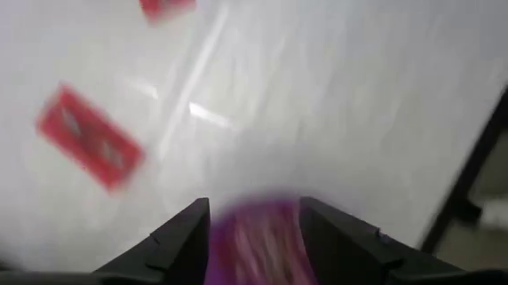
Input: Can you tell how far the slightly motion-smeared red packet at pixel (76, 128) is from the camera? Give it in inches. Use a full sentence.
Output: The camera sees the slightly motion-smeared red packet at pixel (76, 128) at a depth of 12.0 inches.
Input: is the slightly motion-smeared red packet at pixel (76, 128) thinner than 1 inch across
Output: no
